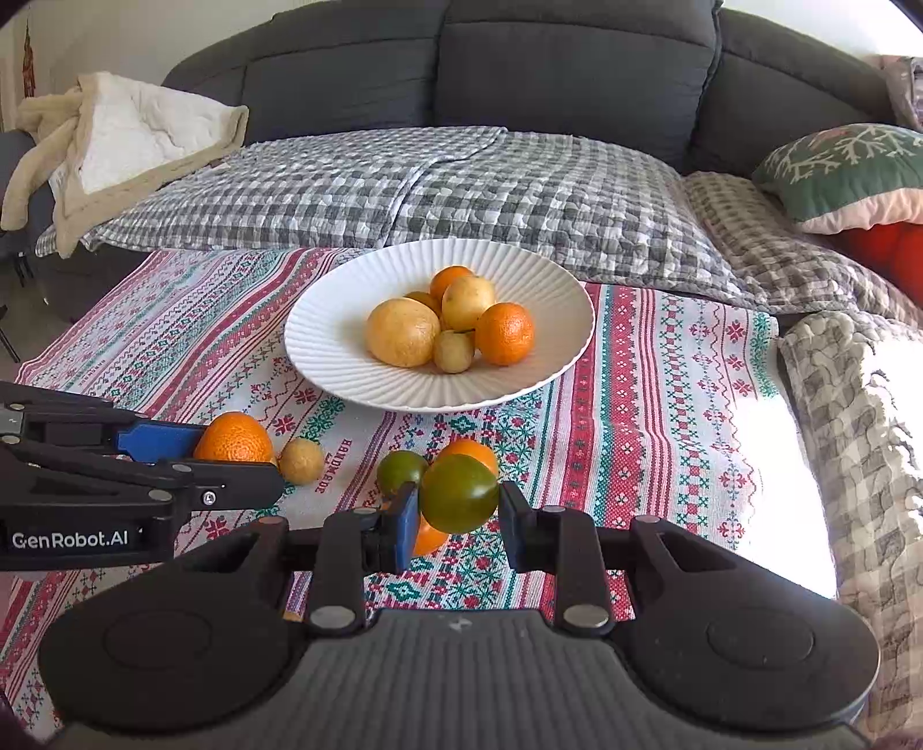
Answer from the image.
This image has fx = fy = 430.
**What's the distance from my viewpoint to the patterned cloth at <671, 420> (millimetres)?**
Around 248 mm

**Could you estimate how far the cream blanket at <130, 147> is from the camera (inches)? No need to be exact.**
Around 31 in

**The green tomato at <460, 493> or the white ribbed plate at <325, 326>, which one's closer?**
The green tomato

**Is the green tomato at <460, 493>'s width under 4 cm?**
Yes

